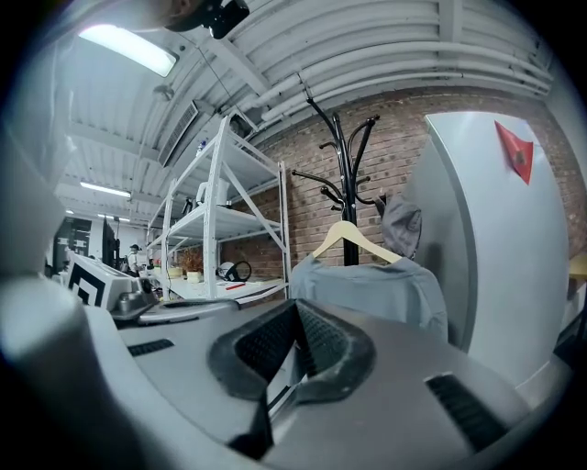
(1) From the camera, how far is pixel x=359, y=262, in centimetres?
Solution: 83.7 cm.
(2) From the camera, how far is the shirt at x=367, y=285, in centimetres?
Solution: 30.0 cm.
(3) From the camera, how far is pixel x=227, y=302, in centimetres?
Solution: 13.1 cm.
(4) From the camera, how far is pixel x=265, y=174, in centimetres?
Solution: 109.6 cm.
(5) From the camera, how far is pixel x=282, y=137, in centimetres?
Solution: 130.5 cm.
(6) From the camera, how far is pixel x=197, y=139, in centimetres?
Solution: 130.8 cm.
